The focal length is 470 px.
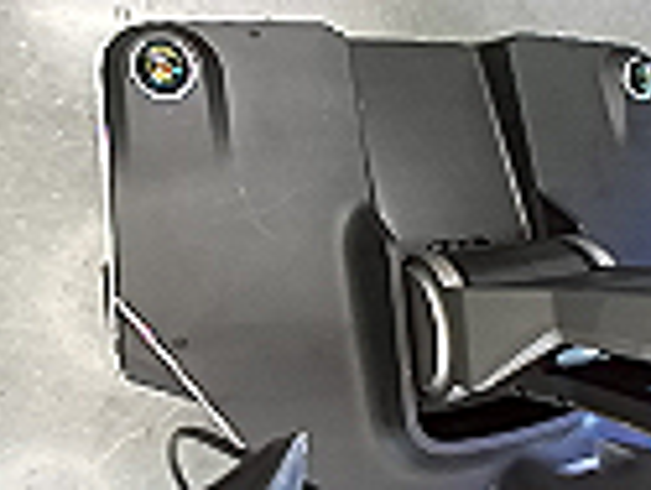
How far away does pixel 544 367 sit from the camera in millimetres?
301

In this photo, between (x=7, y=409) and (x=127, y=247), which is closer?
(x=127, y=247)

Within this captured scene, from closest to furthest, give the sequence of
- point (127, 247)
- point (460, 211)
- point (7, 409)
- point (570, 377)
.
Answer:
point (570, 377) → point (127, 247) → point (460, 211) → point (7, 409)

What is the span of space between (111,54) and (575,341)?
416 mm

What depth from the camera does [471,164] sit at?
517mm

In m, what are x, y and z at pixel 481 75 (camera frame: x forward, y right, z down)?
(0.553, 0.188, -0.204)

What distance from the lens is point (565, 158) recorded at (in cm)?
51.0

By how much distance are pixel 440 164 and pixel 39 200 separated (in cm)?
54.1

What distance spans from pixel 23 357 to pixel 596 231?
747mm

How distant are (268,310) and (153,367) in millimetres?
105

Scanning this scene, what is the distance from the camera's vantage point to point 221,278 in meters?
0.408

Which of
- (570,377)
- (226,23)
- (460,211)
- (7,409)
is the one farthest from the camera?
(7,409)

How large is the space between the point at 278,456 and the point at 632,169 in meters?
0.592

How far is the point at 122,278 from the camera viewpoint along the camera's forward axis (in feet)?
1.295

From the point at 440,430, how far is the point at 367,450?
70 millimetres

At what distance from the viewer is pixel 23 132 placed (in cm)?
67.5

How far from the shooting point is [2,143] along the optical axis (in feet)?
2.202

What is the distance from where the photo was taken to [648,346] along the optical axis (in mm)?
218

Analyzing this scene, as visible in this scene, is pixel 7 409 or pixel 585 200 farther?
pixel 7 409

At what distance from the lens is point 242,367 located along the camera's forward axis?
1.308 feet

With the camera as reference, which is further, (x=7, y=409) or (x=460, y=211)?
(x=7, y=409)

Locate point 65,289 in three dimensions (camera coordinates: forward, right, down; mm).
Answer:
(685, -355, 61)

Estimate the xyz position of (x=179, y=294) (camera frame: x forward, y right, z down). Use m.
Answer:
(0.401, -0.119, 0.041)
